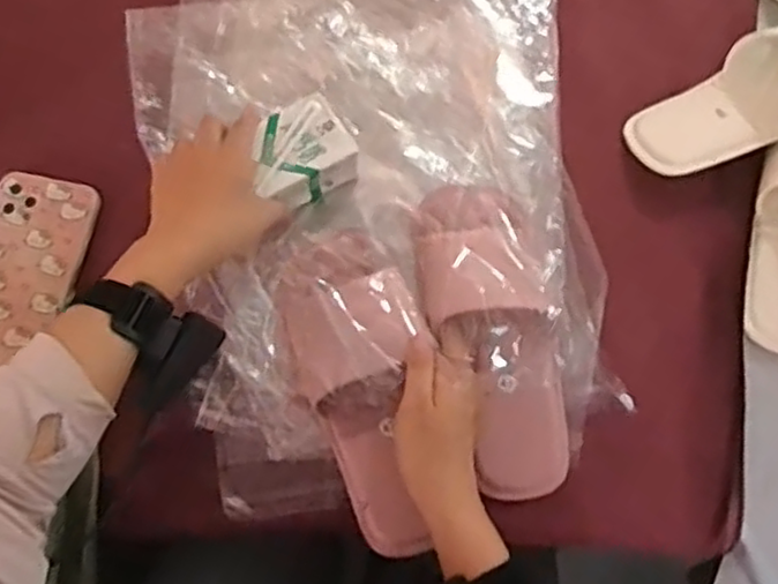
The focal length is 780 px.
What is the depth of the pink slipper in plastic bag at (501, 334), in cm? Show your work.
Endpoints: (446, 185), (545, 494)
Real size ~ 24.1 cm
Size in the image = sqrt((545 - 446)**2 + (494 - 185)**2) = 324 px
Depth = focal length * real size / size in the image = 780 * 24.1 / 324 = 58.0 cm
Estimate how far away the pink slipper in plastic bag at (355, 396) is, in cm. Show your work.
Endpoints: (330, 235), (413, 556)
Real size ~ 23.7 cm
Size in the image = sqrt((413 - 330)**2 + (556 - 235)**2) = 332 px
Depth = focal length * real size / size in the image = 780 * 23.7 / 332 = 55.7 cm
